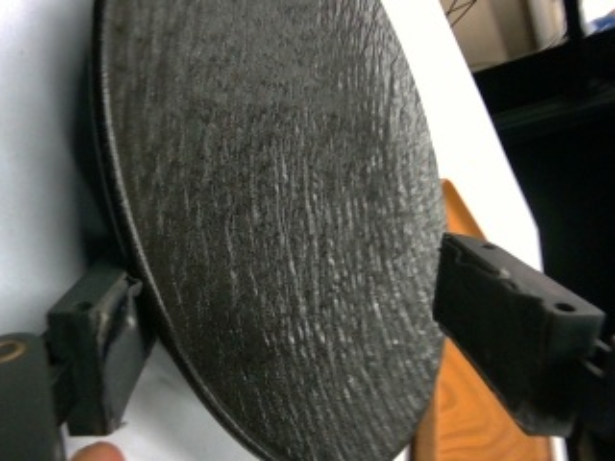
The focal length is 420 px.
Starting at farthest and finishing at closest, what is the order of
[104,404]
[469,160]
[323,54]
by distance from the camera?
[469,160]
[323,54]
[104,404]

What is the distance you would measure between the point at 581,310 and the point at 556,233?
49.39 inches

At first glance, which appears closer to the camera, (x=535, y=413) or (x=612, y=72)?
(x=535, y=413)

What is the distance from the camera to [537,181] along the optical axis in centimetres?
122.2

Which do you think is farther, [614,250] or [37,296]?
[614,250]

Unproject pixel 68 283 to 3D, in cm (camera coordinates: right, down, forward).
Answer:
(-5.1, 1.1, 8.5)

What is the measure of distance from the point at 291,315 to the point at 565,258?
1.227m

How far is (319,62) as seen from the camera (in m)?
0.166

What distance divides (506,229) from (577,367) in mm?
496

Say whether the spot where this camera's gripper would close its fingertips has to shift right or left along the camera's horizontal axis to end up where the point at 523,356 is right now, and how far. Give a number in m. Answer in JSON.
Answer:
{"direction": "right", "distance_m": 0.039}

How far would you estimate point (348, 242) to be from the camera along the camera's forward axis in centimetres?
16.8

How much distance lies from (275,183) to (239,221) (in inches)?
0.94

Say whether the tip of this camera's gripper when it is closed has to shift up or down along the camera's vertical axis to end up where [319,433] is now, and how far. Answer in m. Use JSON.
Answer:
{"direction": "down", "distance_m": 0.053}

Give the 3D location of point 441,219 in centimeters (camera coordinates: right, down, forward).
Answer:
(7.0, -0.6, 22.7)

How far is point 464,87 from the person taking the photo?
0.456 m

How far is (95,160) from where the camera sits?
9.4 cm

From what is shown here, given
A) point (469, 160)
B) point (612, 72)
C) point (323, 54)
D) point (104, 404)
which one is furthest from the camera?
point (612, 72)

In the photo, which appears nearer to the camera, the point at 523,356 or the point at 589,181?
the point at 523,356

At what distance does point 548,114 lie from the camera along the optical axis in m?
1.174

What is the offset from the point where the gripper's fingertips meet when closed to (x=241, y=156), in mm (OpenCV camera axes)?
(-18, -29, 4)

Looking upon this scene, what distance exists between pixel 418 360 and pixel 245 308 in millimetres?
105

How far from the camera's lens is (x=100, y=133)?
75mm

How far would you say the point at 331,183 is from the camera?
16.3 centimetres

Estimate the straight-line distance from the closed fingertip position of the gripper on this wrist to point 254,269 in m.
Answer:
0.014

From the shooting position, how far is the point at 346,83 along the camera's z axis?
7.06 inches

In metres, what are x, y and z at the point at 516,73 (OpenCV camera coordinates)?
(0.609, -0.461, 1.281)

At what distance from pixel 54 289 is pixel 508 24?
1552mm
